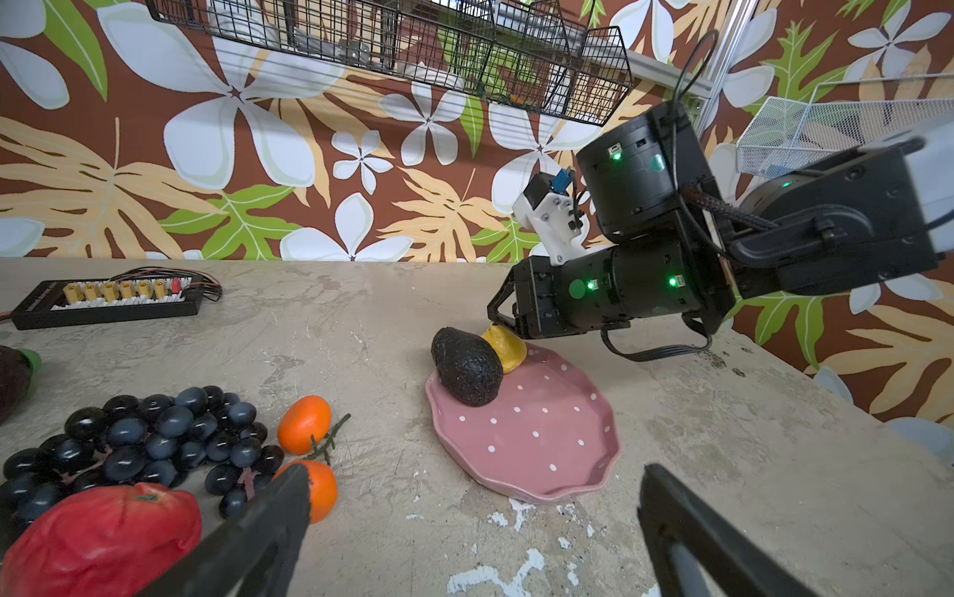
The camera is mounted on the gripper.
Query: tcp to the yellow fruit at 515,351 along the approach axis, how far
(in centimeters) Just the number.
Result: 24.4
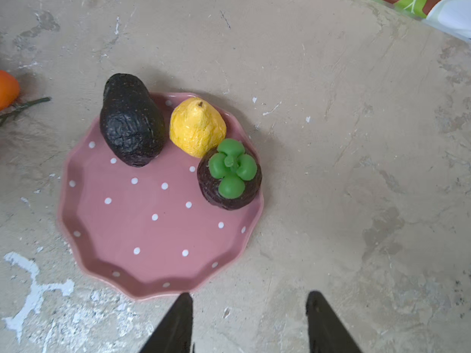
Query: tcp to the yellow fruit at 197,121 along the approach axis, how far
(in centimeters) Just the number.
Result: 16.6
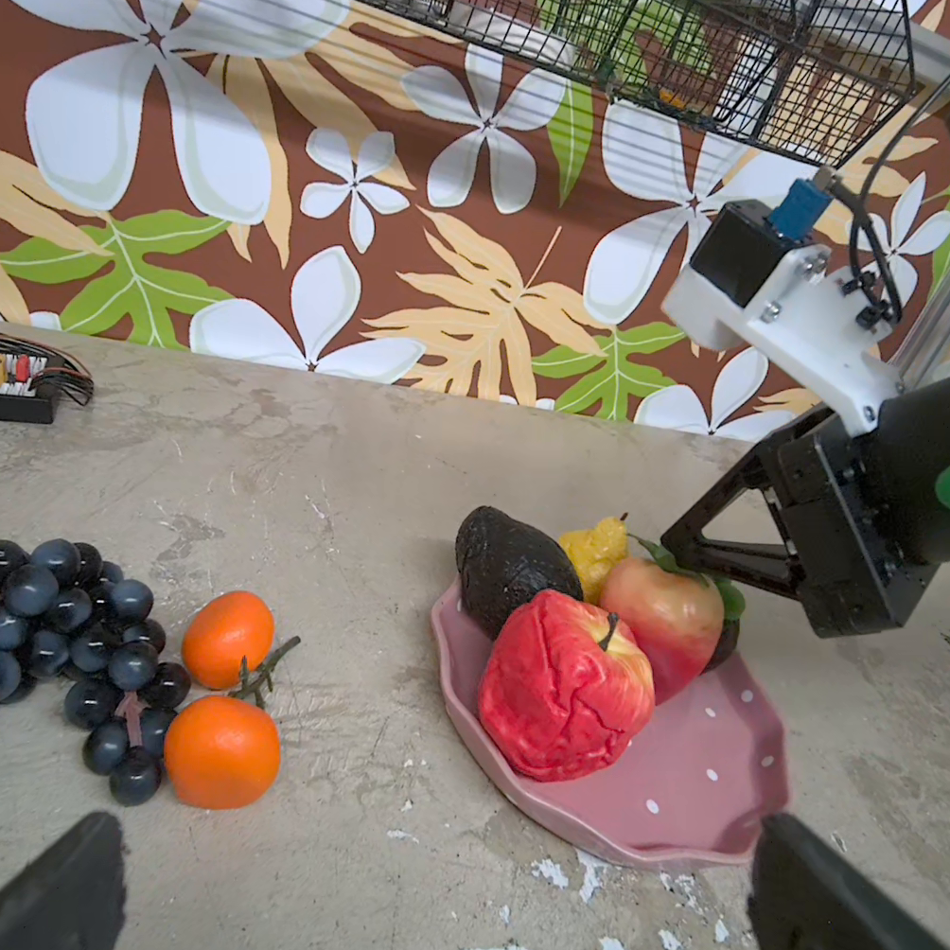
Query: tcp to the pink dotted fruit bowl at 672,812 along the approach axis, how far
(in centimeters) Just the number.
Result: 14.0
